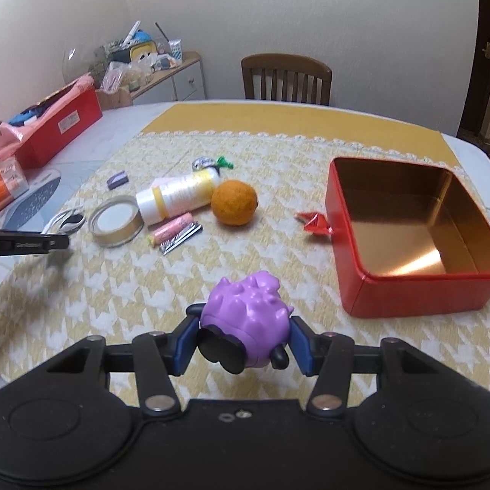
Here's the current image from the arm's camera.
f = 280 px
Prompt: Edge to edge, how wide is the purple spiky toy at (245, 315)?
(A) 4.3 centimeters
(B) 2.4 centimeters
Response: A

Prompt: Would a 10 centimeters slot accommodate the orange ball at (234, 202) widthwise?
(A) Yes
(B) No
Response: A

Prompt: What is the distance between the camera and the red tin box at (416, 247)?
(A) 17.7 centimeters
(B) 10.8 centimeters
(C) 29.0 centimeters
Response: C

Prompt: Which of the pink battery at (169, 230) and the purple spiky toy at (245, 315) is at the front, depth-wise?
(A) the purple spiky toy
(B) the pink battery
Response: A

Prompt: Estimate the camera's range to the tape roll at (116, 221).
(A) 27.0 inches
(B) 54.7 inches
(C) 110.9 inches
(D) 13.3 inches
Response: D

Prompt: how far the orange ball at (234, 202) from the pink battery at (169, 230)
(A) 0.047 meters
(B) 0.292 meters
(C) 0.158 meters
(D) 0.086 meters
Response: D

